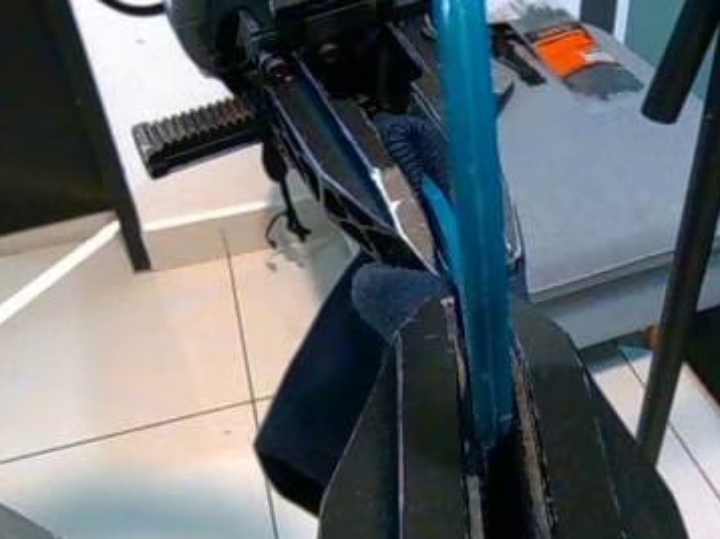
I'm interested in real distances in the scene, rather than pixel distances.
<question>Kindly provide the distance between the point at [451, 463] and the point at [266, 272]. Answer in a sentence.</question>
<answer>From the point at [451, 463] to the point at [266, 272] it is 1.277 m.</answer>
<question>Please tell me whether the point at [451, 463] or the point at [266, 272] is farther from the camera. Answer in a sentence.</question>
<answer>Of the point at [451, 463] and the point at [266, 272], the one farther from the camera is the point at [266, 272].</answer>
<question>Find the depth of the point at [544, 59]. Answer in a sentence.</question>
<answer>Measured from the camera, the point at [544, 59] is 1.102 m away.</answer>
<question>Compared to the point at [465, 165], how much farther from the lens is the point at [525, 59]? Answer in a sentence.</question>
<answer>Along the optical axis, the point at [525, 59] is offset behind the point at [465, 165] by 1.037 m.</answer>
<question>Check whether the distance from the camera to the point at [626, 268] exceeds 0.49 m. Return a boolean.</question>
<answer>True</answer>
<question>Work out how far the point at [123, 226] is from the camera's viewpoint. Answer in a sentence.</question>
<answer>The camera is separated from the point at [123, 226] by 1.302 m.</answer>
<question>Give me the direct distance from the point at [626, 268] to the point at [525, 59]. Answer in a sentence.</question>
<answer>Going straight from the point at [626, 268] to the point at [525, 59] covers 0.379 m.</answer>
